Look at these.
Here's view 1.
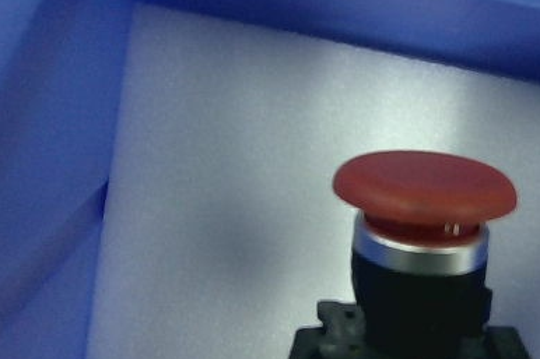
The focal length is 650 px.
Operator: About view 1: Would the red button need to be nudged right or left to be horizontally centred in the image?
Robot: Left.
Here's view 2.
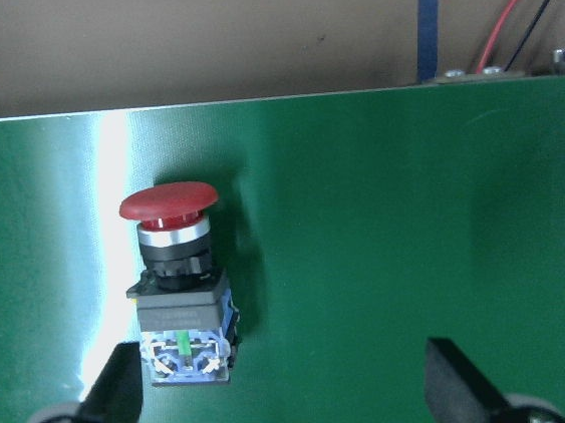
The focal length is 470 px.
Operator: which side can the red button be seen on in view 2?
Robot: Left.
